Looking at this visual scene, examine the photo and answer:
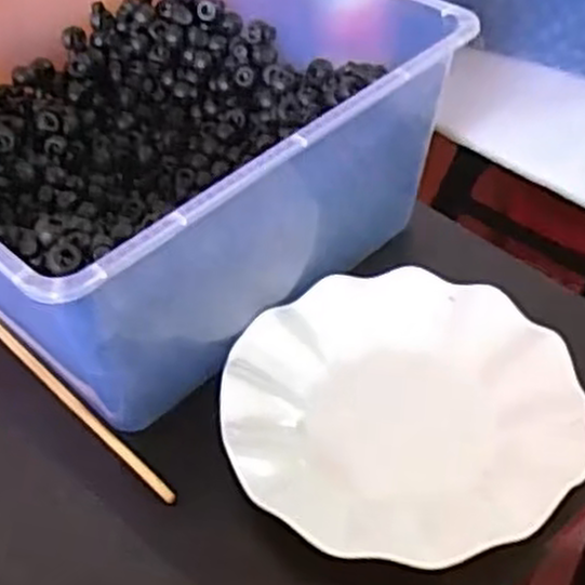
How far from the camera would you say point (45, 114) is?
599 millimetres

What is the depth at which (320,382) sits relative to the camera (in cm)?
48.3

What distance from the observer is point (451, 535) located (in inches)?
16.06

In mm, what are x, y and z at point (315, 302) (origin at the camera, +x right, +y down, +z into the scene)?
(13, 6, 515)

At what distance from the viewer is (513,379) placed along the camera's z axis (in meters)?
0.468

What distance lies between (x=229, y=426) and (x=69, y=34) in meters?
0.337

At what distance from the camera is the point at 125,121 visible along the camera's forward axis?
618 mm

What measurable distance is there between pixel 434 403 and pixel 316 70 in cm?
24.7

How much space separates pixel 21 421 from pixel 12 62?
27.1 cm

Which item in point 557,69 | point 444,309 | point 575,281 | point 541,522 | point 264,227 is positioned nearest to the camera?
point 541,522

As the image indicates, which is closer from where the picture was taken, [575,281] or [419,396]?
[419,396]

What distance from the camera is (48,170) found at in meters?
0.559

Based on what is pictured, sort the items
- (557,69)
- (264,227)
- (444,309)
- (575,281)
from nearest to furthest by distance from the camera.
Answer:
(264,227) < (444,309) < (557,69) < (575,281)

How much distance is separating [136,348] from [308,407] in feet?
0.341

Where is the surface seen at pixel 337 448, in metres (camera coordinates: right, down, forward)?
(0.024, 0.082, 0.454)

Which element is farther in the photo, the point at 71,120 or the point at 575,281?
the point at 575,281

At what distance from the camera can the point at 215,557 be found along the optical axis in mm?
430

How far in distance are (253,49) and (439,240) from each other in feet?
0.627

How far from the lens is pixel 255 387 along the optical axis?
1.563ft

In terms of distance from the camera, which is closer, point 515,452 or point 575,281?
point 515,452

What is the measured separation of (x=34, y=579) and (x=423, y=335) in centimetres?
24.6

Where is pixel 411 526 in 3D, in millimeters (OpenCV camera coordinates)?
(57, 112, 415)

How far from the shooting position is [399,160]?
52.4 centimetres
